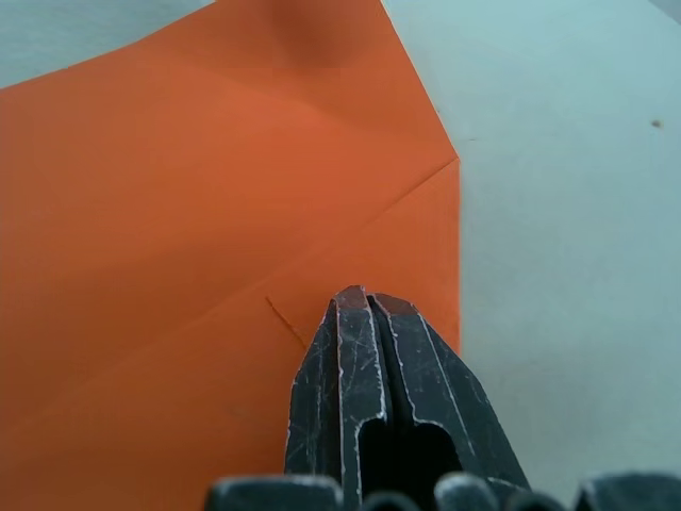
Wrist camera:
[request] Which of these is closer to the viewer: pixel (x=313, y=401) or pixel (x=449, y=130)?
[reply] It's pixel (x=313, y=401).
